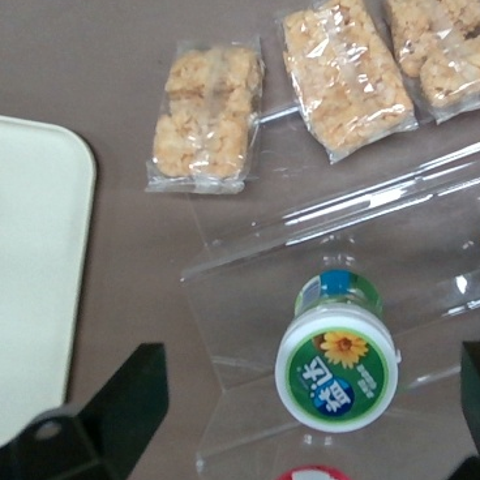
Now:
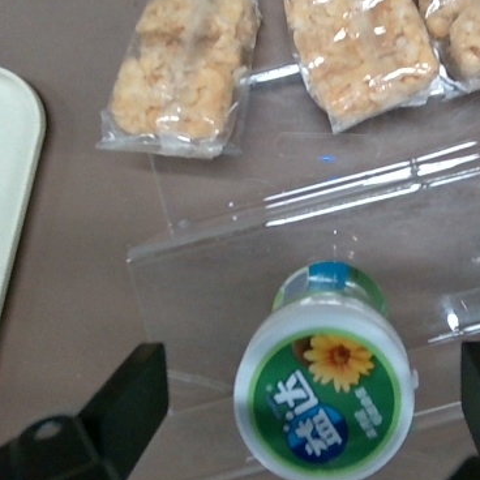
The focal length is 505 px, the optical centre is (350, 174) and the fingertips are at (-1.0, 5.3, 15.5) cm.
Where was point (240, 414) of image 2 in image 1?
[280, 387]
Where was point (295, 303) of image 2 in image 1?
[312, 309]
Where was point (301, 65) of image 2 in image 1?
[301, 108]
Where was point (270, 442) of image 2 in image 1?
[302, 405]
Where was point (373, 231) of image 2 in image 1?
[369, 240]
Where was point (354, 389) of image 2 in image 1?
[356, 366]
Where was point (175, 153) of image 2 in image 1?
[207, 190]
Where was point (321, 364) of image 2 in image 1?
[333, 351]
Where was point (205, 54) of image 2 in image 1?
[223, 106]
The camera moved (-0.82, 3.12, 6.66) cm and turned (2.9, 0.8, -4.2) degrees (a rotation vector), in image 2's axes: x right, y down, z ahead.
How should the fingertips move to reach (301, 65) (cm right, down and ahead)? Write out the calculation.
Match in image 1: (301, 108)
Lens distortion: small
With the camera's turn undone = (301, 108) rotated by (-2.9, -0.8, 4.2) degrees = (298, 130)
Disparity in y = 130 - 65 = 65 px
Pixels from centre = 130 - 174 = -44 px
Depth = (focal length * move down - pixels from centre * move ahead) / disparity = (505 * 3.12 - (-44) * 6.66) / 65 = (1575.6 - (-293.04)) / 65 = 1868.64 / 65 = 28.7 cm
Right of the camera = (x - centre x) * depth / focal length = (301 - 350) * 28.7 / 505 = -2.8 cm
Down from the camera = (y - centre y) * depth / focal length = (65 - 174) * 28.7 / 505 = -6.2 cm
From the fingertips = (right, down, depth) - fingertips = (-2.8, -6.2, 28.7) - (-1.0, 5.3, 15.5) = (-1.8, -11.5, 13.2) cm
Between the fingers? no
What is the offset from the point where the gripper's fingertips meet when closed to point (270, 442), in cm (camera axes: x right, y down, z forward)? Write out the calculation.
Match in image 1: (302, 405)
Lens distortion: small
With the camera's turn undone = (302, 405) rotated by (-2.9, -0.8, 4.2) degrees = (275, 433)
Disparity in y = 433 - 442 = -9 px, too small to triangulate
Estimated depth ≈ 14.9 cm
Right of the camera = (x - centre x) * depth / focal length = (270 - 350) * 14.9 / 505 = -2.4 cm
Down from the camera = (y - centre y) * depth / focal length = (442 - 174) * 14.9 / 505 = 7.9 cm
From the fingertips = (right, down, depth) - fingertips = (-2.4, 7.9, 14.9) - (-1.0, 5.3, 15.5) = (-1.4, 2.6, -0.6) cm
Between the fingers? no
